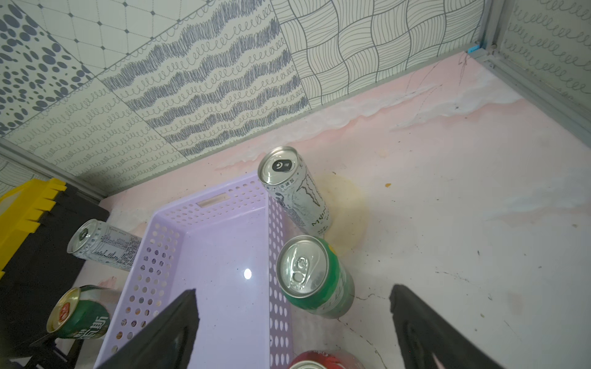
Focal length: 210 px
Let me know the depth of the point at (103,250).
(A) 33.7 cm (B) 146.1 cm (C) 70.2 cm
A
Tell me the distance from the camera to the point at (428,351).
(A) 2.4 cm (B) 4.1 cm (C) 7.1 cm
C
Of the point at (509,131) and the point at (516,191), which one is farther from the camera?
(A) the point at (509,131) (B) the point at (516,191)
A
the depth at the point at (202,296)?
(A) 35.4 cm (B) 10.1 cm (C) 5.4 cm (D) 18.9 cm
A
